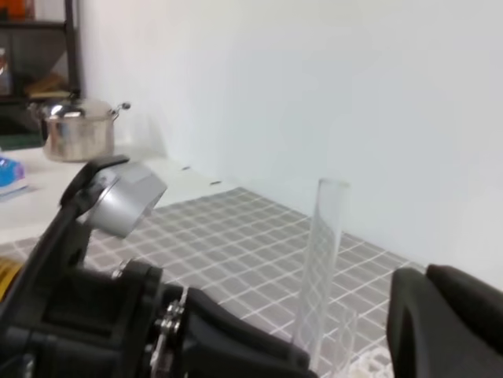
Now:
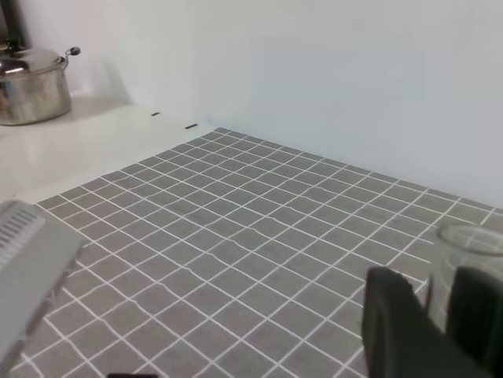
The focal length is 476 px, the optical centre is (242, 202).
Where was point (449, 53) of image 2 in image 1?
[433, 152]
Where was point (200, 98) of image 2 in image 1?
[226, 160]
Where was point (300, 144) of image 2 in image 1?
[306, 210]
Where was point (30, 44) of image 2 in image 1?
[85, 94]
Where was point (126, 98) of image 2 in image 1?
[163, 152]
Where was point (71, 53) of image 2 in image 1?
[123, 107]
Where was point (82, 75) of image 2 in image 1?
[127, 127]
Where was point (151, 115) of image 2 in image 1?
[182, 168]
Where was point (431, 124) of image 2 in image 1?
[415, 207]
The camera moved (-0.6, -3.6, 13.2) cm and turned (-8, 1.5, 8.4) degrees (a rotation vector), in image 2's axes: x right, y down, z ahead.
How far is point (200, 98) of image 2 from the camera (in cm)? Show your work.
Match in image 1: (226, 160)
Lens distortion: small
With the camera's turn undone = (226, 160) rotated by (8, -1.5, -8.4) degrees = (202, 96)
Shift in x = 202 - 200 = 2 px, too small to triangulate
Depth by eye ≈ 103.7 cm
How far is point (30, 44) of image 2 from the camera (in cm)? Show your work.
Match in image 1: (85, 94)
Lens distortion: small
With the camera's turn undone = (85, 94) rotated by (8, -1.5, -8.4) degrees = (45, 47)
Shift in x = 45 - 30 = 15 px
Pixels from centre = 45 - 242 = -197 px
Depth = (focal length × move right - pixels from centre × move ahead) / shift = (476 × (-0.6) - (-197) × 13.2) / 15 = (-285.6 - (-2600.4)) / 15 = 2314.8 / 15 = 154.3 cm
